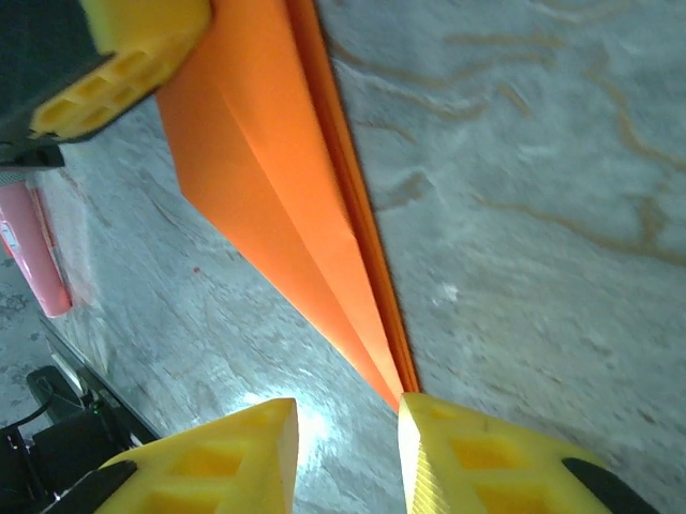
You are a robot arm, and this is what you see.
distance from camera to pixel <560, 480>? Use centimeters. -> 5.8
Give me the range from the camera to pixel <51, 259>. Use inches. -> 15.6
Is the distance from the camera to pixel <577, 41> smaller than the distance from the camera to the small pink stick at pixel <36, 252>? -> Yes.
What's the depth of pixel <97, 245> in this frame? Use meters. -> 0.293
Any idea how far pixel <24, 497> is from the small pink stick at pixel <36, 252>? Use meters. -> 0.204
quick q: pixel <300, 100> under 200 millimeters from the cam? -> Yes.
